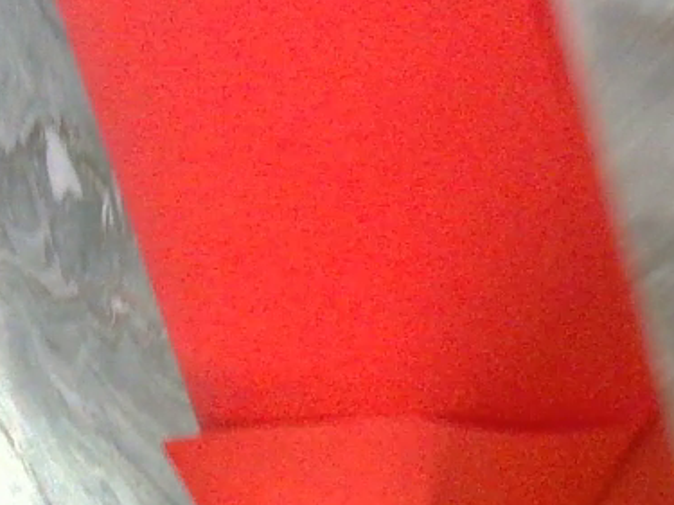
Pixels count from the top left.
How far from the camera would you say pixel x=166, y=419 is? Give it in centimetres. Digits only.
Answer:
16.1
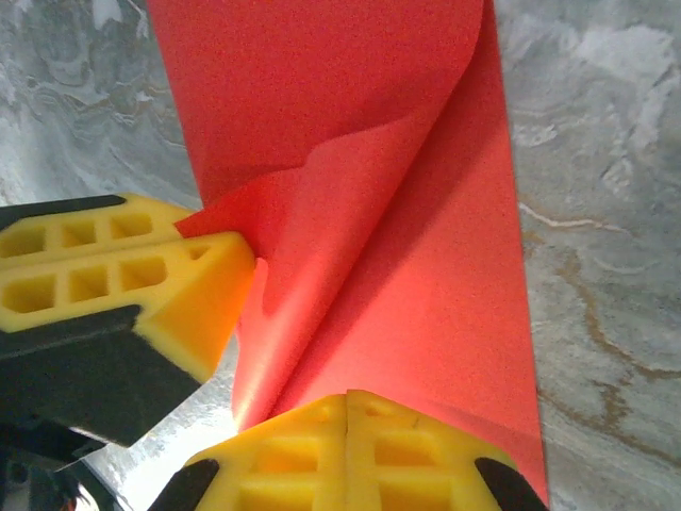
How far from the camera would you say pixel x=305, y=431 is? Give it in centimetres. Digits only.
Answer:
7.2
